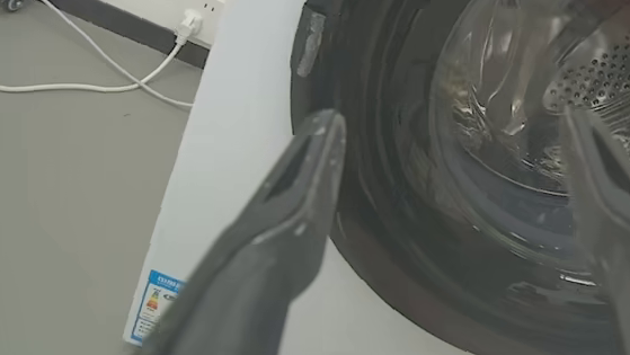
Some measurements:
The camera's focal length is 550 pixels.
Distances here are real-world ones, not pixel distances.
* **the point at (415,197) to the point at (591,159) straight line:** 387 millimeters
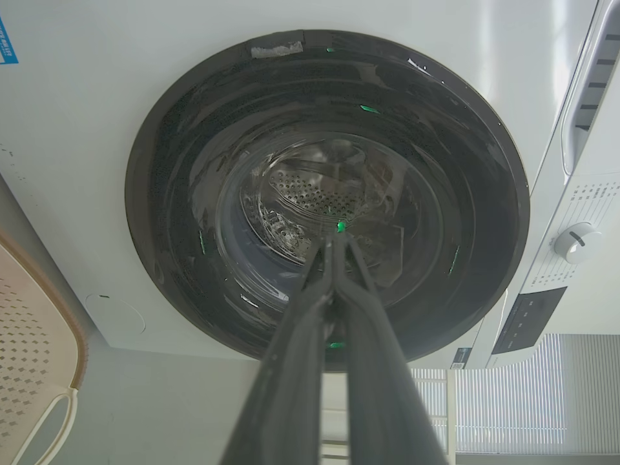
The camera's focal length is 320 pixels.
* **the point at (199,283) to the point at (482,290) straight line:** 405 millimeters
